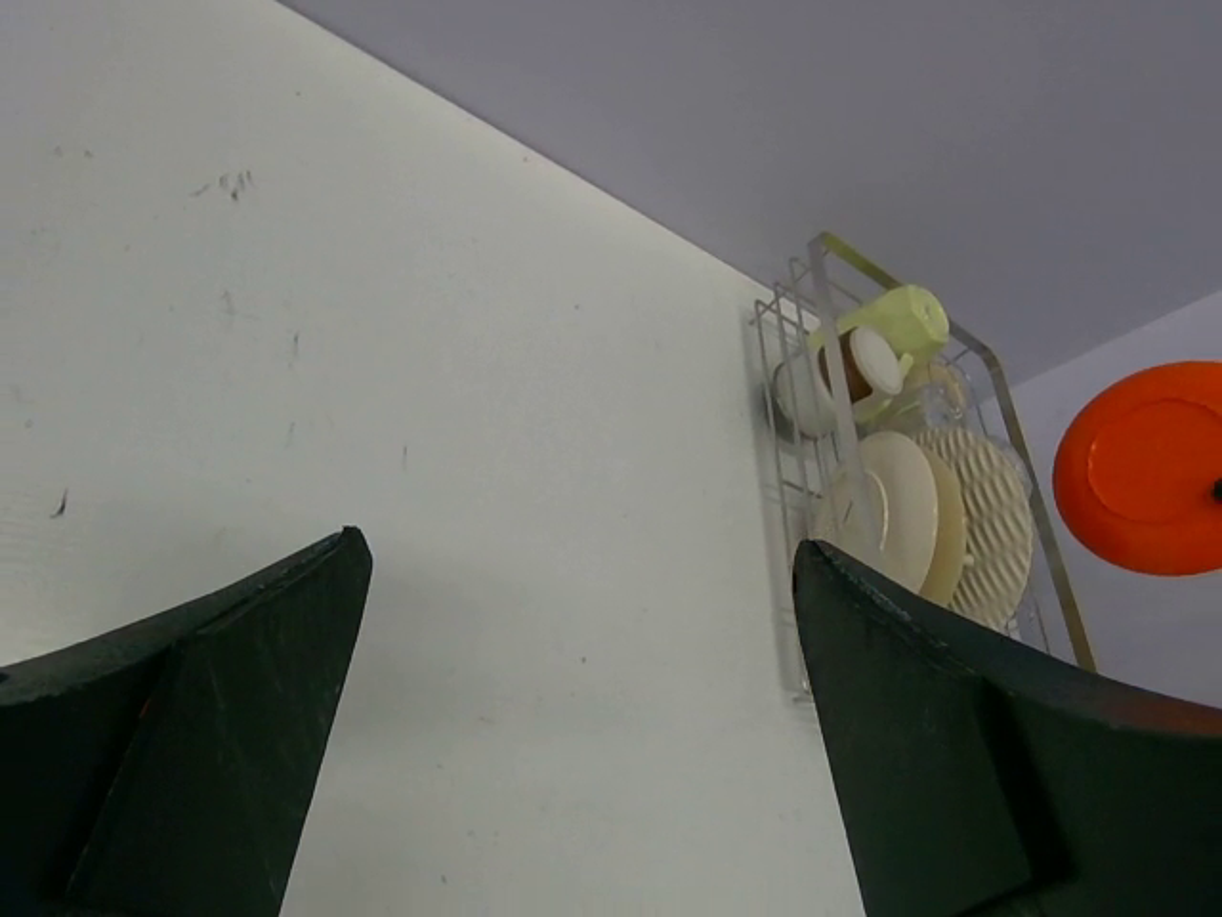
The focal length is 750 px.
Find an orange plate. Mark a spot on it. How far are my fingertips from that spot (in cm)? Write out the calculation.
Where the fingertips would meet: pixel (578, 552), depth: about 14.9 cm
Orange plate: pixel (1138, 457), depth: about 49.6 cm
Ahead = object depth - fingertip depth = 49.6 - 14.9 = 34.7 cm
Right of the fingertips: about 36.2 cm
Down from the fingertips: about -2.2 cm
Straight-line distance = sqrt(ahead^2 + right^2 + down^2) = sqrt(34.7^2 + 36.2^2 + (-2.2)^2) = 50.2 cm
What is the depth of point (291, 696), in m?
0.114
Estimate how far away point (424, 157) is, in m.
0.537
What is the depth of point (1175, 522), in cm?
47.1
